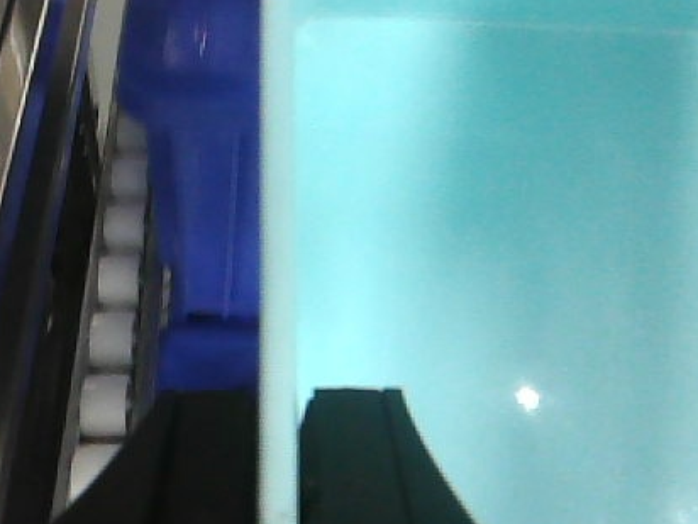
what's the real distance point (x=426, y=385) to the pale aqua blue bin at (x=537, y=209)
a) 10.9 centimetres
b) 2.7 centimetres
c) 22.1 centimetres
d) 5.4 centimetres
d)
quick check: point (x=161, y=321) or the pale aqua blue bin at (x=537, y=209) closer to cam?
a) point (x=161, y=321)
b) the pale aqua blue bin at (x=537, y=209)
b)
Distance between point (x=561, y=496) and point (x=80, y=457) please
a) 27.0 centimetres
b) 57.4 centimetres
a)
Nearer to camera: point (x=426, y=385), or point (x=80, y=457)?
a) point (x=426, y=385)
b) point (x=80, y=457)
a)
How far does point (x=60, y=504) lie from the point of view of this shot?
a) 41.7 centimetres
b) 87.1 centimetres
a)
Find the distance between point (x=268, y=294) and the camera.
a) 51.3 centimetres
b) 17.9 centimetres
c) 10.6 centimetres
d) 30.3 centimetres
c)
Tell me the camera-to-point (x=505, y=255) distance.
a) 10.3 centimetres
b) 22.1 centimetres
b)
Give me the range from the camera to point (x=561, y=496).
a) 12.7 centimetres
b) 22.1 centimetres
b)
